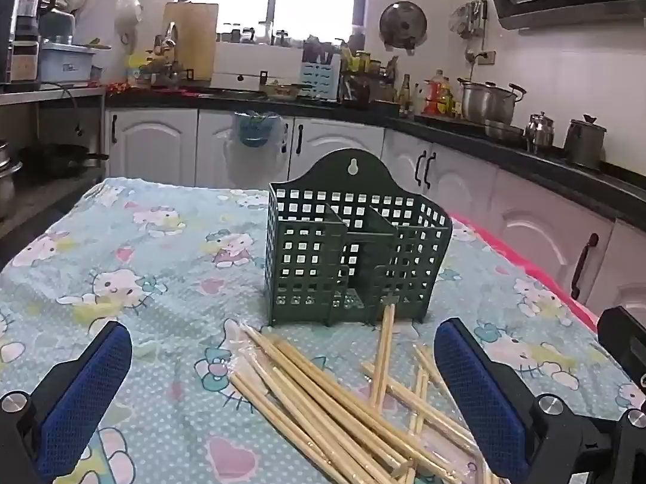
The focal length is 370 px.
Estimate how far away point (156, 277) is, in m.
0.404
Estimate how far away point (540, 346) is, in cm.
31.7
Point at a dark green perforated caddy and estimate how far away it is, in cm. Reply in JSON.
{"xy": [352, 241], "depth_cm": 32.7}
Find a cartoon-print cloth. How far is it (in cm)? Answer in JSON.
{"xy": [185, 481], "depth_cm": 17.7}
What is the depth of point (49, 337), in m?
0.277
